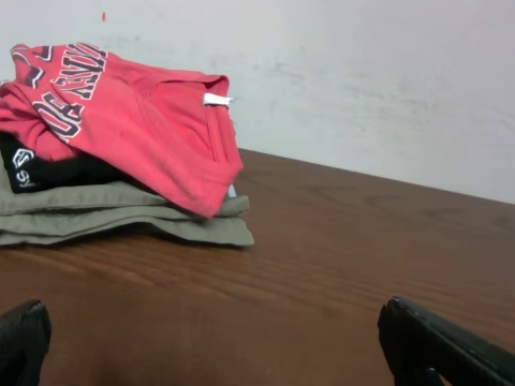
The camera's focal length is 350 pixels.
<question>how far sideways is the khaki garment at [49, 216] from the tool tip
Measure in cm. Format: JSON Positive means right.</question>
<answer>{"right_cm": -14.8}</answer>
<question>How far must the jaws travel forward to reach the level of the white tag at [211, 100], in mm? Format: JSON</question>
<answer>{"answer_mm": 295}</answer>
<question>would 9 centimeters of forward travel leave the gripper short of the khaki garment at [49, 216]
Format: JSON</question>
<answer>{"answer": true}</answer>
